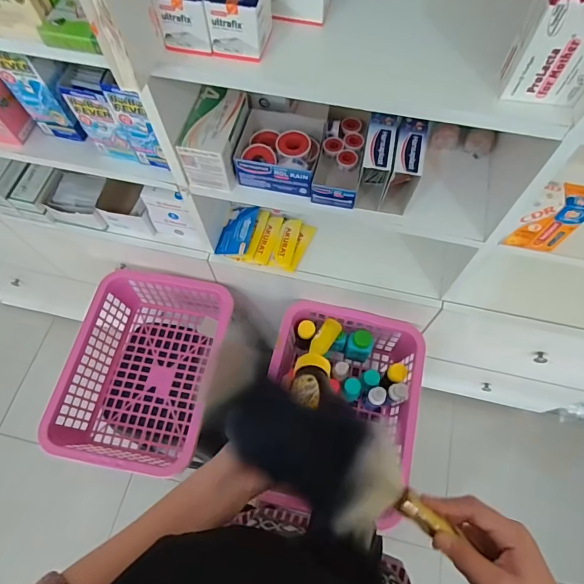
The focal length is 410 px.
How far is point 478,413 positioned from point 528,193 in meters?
1.040

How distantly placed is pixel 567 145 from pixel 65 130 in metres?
0.729

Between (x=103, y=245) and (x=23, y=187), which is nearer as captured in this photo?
(x=23, y=187)

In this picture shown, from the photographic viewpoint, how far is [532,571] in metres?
0.320

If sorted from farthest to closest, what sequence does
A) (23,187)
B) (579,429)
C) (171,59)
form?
(579,429) > (23,187) > (171,59)

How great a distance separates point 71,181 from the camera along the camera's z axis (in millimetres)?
881

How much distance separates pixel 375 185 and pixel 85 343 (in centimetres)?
69.3

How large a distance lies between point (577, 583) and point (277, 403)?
1.391 meters

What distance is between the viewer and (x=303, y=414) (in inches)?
15.35

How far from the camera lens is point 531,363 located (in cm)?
87.9

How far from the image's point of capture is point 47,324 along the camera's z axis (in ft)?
4.925

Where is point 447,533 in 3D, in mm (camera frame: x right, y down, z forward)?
(132, 206, 339)

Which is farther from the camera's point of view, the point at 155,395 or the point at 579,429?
the point at 579,429

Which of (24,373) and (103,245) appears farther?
(24,373)

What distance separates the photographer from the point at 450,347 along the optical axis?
3.058 feet

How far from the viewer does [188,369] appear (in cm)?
97.7

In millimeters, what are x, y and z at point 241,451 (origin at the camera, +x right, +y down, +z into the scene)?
(-46, 147, 370)

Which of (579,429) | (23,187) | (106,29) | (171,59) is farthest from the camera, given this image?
(579,429)

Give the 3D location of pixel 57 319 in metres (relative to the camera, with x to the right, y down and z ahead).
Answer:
(-0.860, 0.101, 1.503)

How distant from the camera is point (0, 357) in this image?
147.4 cm

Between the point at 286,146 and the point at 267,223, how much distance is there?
0.237 metres

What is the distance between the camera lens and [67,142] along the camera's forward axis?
0.719 meters

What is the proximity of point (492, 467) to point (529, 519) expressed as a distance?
18.2 centimetres
